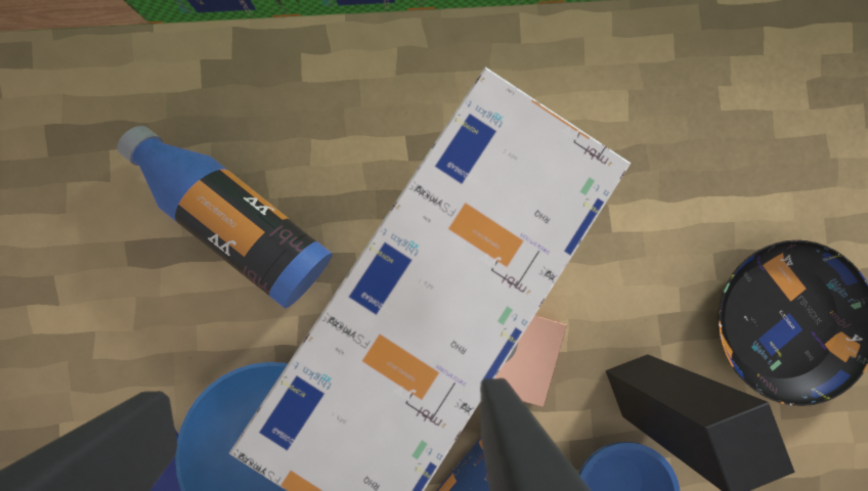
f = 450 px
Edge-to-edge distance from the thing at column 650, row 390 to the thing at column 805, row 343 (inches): 2.1 in
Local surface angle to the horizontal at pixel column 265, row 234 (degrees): 23 degrees
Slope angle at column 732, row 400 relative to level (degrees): 90 degrees
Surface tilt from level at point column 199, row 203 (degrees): 2 degrees
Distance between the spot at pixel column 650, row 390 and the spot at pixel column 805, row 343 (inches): 7.5 in
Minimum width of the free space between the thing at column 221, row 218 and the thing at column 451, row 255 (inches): 1.8 in
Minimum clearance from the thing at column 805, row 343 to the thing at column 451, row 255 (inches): 7.8 in
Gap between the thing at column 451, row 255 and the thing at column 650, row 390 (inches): 5.9 in
